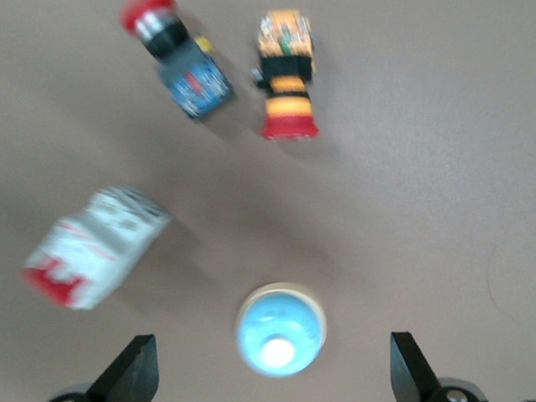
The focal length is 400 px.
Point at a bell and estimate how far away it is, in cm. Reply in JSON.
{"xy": [282, 330], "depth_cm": 26.6}
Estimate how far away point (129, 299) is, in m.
0.307
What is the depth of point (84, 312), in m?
0.310
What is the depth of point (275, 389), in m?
0.314
